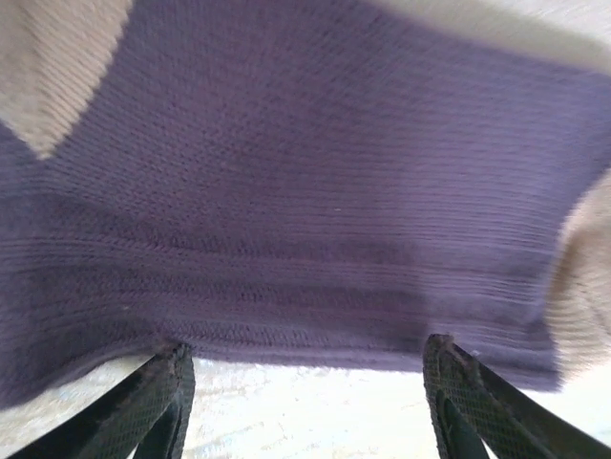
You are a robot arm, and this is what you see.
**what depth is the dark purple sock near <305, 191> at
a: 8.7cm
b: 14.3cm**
a

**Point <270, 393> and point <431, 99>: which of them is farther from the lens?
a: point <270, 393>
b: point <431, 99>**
a

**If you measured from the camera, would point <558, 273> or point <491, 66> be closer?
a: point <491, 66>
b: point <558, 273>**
a

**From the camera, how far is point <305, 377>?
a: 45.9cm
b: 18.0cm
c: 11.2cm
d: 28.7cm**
c

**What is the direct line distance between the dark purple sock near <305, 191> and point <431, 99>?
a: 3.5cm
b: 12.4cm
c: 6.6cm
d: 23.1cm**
a

